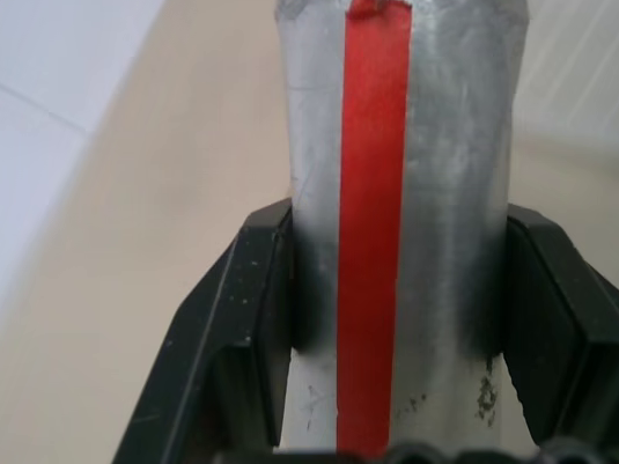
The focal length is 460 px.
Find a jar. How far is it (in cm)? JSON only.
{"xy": [398, 151], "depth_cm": 6.6}
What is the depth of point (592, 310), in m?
0.062
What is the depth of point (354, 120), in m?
0.067
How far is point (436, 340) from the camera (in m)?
0.073
